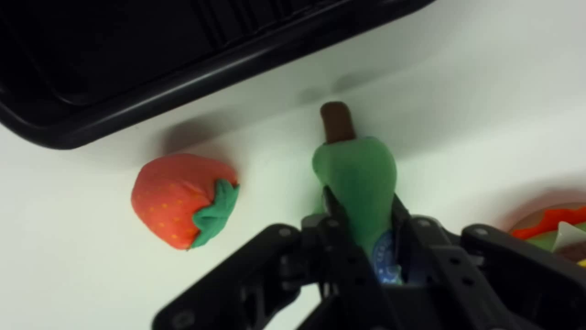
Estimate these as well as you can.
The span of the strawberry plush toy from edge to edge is five centimetres.
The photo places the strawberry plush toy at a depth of sixteen centimetres.
